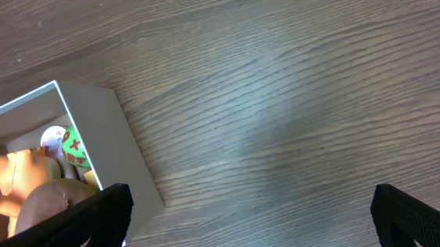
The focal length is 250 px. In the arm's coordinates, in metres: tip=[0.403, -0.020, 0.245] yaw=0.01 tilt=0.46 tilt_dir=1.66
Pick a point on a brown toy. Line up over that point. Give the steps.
Brown toy: at (47, 202)
Spot straight below the gripper: (256, 138)
Error right in the image ≈ -0.206 m
Error up in the image ≈ -0.056 m
Image right, in the arm's axes = (cos(yaw), sin(yaw)) = (cos(0.01), sin(0.01)) = (1.000, 0.010)
Image up, in the arm's axes = (-sin(yaw), cos(yaw)) = (-0.010, 1.000)
Move = error right × image right + error up × image up = -0.206 × (1.000, 0.010) + (-0.056) × (-0.010, 1.000) = (-0.205, -0.058) m
Target = tip + move = (0.403, -0.020) + (-0.205, -0.058) = (0.198, -0.078) m
Distance to move = √((-0.205)² + (-0.058)²) = 0.213 m
Lined up before moving (within 0.02 m)? 0.213 ≥ 0.02, so no
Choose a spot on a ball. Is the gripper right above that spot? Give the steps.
Ball: at (73, 148)
Spot straight below the gripper: (256, 138)
Error right in the image ≈ -0.215 m
Error up in the image ≈ -0.008 m
Image right, in the arm's axes = (cos(yaw), sin(yaw)) = (cos(0.01), sin(0.01)) = (1.000, 0.010)
Image up, in the arm's axes = (-sin(yaw), cos(yaw)) = (-0.010, 1.000)
Move = error right × image right + error up × image up = -0.215 × (1.000, 0.010) + (-0.008) × (-0.010, 1.000) = (-0.215, -0.010) m
Target = tip + move = (0.403, -0.020) + (-0.215, -0.010) = (0.188, -0.030) m
Distance to move = √((-0.215)² + (-0.010)²) = 0.215 m
Lined up (within 0.02 m)? 0.215 ≥ 0.02, so no
